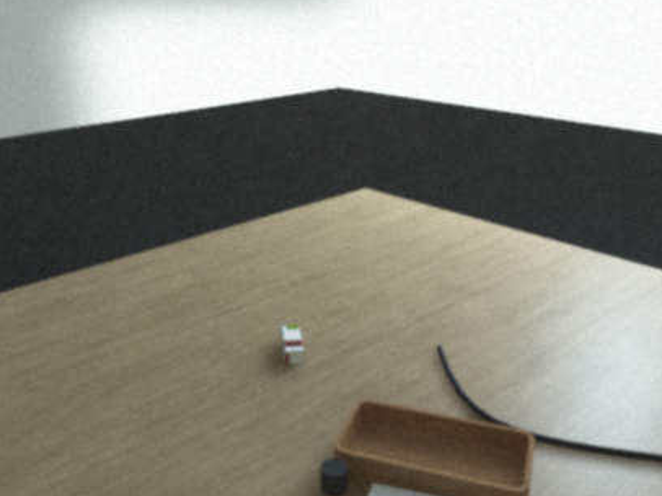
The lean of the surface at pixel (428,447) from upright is 90 degrees.
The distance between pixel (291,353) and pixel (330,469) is 18.4 cm.
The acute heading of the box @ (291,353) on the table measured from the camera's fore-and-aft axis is 8 degrees.
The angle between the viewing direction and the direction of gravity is 69 degrees.
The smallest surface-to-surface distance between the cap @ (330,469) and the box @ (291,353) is 17.1 cm.
